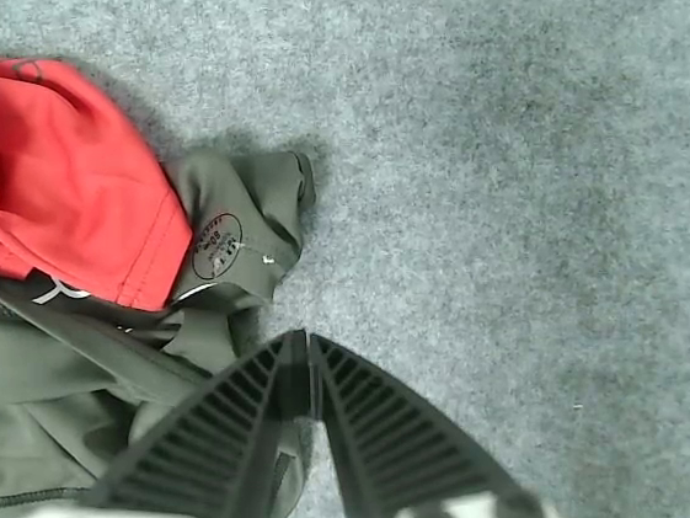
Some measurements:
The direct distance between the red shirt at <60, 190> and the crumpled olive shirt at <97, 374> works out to 7.8 centimeters.
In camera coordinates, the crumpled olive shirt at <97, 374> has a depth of 22.8 centimeters.
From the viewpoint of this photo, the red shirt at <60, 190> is 23.2 centimeters away.
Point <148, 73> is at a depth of 25.8 centimeters.
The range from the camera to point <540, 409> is 25.9 centimeters.
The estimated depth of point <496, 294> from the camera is 25.6 centimeters.
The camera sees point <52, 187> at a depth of 23.2 centimeters.
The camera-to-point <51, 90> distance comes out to 23.4 centimeters.
